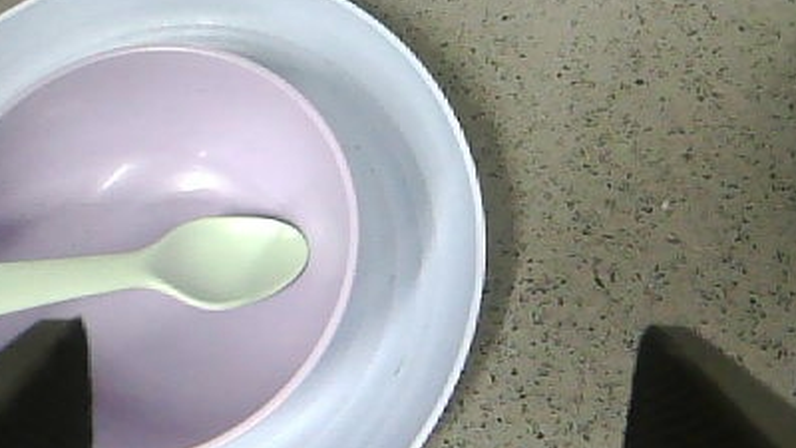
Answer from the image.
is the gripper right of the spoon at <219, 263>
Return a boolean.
True

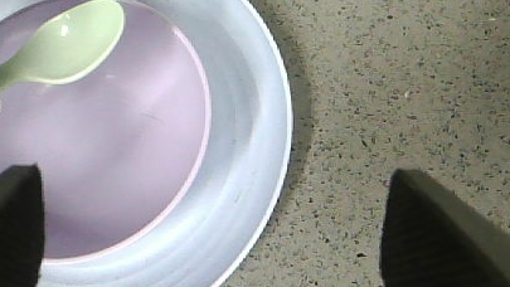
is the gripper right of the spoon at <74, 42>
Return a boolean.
True

